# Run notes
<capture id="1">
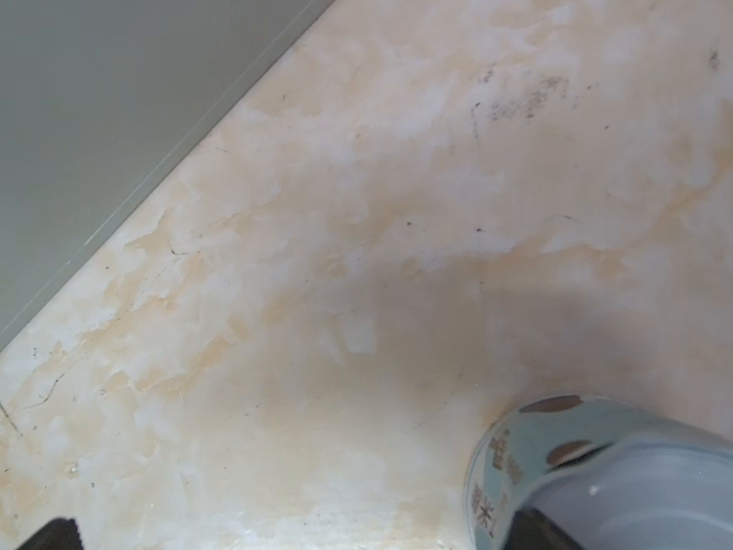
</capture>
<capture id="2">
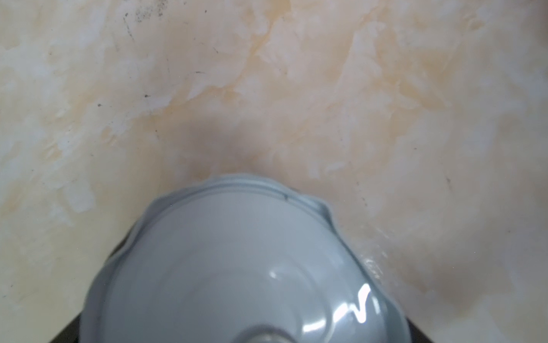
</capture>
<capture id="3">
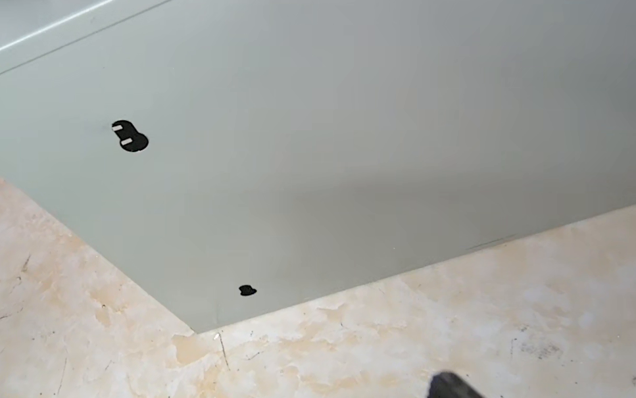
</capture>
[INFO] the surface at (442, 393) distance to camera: 10 cm
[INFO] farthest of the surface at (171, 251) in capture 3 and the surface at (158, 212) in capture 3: The surface at (171, 251) in capture 3
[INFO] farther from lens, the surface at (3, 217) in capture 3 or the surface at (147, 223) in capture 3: The surface at (3, 217) in capture 3
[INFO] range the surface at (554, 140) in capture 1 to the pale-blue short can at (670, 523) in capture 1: 12 cm
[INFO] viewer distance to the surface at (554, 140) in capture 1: 17 cm
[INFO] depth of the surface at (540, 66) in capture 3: 26 cm
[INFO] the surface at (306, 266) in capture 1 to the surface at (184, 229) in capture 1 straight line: 6 cm
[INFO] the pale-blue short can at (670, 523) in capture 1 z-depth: 10 cm
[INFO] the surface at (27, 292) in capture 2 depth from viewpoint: 11 cm
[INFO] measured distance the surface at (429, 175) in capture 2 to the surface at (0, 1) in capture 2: 24 cm
